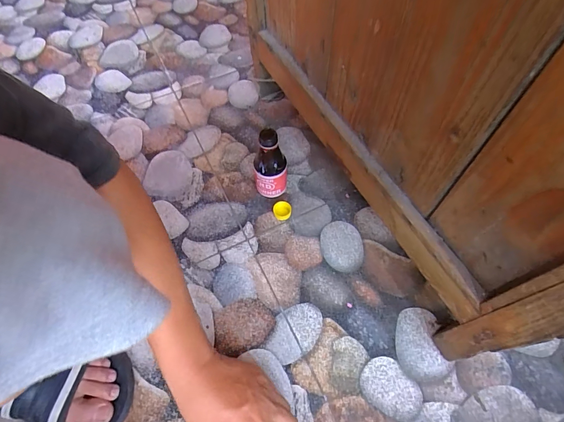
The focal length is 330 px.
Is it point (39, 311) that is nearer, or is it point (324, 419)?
point (39, 311)

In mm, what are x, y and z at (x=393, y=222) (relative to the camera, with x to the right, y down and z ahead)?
(140, 15, 411)

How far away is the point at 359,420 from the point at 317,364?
8.0 cm

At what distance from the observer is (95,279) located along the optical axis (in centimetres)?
16.0

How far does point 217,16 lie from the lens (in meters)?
0.96

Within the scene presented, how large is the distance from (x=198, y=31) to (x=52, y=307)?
93.1 cm

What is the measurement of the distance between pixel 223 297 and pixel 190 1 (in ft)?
3.20

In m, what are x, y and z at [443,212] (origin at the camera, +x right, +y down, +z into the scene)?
(0.170, 0.001, 0.345)

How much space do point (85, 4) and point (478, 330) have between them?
1.36 meters

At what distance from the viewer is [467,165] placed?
288mm

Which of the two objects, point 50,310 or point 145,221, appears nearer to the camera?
point 50,310

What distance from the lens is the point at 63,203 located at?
0.16 m

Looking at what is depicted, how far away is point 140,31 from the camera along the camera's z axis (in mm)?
911

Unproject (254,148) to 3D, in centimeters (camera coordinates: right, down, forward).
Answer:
(-5.3, -12.1, 63.1)

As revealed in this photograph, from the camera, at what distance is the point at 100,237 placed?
0.18 m

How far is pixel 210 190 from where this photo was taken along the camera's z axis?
595 mm

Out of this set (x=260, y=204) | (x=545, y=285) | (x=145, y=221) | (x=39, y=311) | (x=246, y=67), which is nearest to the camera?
(x=39, y=311)

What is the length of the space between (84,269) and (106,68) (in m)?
0.83

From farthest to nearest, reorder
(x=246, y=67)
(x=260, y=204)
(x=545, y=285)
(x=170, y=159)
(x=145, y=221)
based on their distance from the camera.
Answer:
(x=246, y=67), (x=170, y=159), (x=260, y=204), (x=145, y=221), (x=545, y=285)

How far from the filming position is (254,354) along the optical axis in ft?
1.48

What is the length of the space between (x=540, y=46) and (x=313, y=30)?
1.141 feet

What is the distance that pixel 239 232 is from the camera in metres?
0.55
